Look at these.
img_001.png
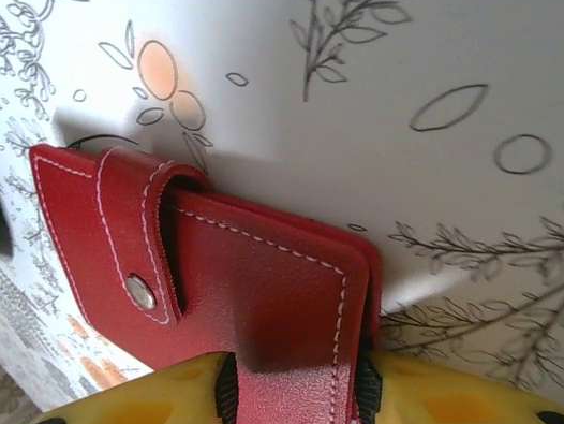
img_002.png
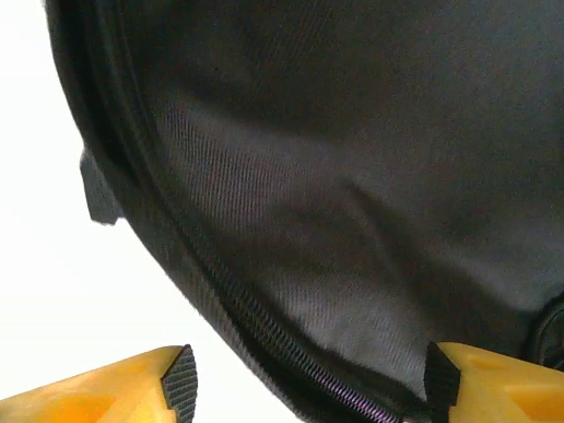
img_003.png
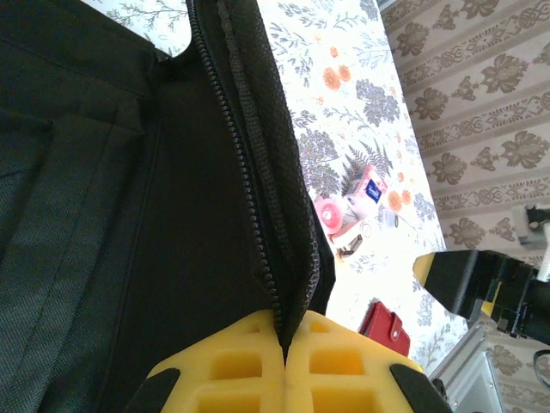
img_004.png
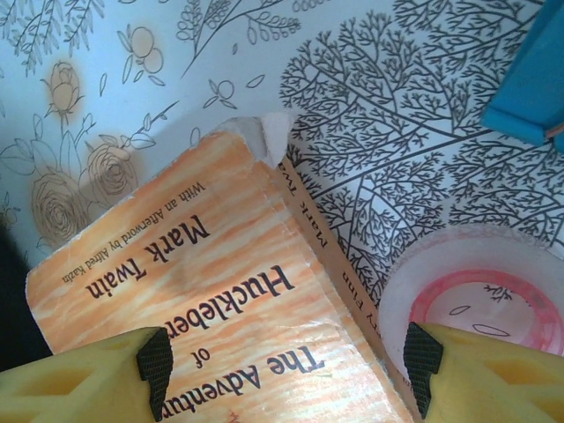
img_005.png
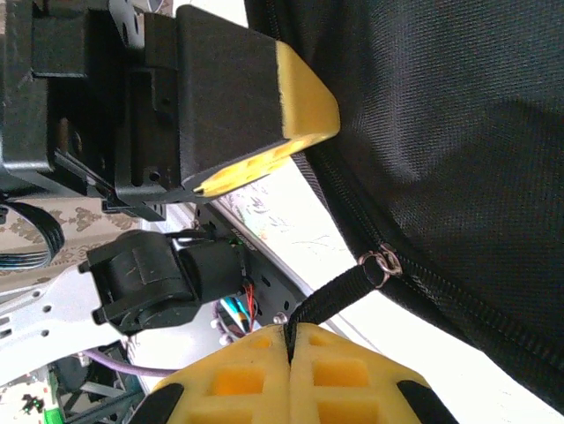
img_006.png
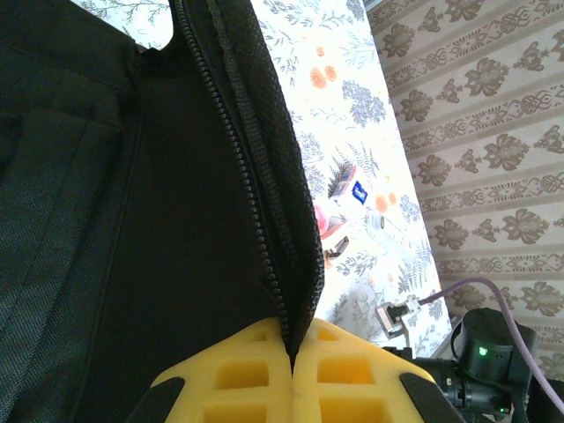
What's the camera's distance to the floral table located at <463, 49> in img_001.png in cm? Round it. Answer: About 5 cm.
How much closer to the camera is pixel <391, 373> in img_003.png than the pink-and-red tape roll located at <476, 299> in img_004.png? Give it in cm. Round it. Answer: 3 cm.
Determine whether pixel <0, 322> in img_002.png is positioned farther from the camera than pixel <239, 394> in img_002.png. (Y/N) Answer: N.
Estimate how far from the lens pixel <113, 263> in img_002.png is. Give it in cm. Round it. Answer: About 21 cm.
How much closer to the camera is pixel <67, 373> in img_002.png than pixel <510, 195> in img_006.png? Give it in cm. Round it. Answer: 41 cm.
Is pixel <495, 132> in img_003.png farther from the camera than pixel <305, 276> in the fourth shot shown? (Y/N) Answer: Y.
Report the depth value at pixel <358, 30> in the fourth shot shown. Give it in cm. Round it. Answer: About 9 cm.
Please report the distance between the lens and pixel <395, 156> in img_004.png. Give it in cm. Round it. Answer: About 10 cm.
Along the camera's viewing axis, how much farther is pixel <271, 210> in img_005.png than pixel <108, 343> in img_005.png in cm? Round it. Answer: About 6 cm.
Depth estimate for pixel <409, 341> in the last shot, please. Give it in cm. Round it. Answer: About 60 cm.
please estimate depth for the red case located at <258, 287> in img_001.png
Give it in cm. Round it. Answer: About 9 cm.
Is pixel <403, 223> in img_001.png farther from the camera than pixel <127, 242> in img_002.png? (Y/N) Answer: N.
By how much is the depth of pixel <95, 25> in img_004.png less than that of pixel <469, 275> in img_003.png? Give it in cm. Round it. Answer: 17 cm.
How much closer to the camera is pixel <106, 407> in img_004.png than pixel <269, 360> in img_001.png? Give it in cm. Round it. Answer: 3 cm.
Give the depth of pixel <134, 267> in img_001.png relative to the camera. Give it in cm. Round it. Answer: About 10 cm.
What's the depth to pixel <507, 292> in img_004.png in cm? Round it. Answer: About 9 cm.
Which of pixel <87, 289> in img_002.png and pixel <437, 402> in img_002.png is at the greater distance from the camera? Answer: Pixel <87, 289> in img_002.png.
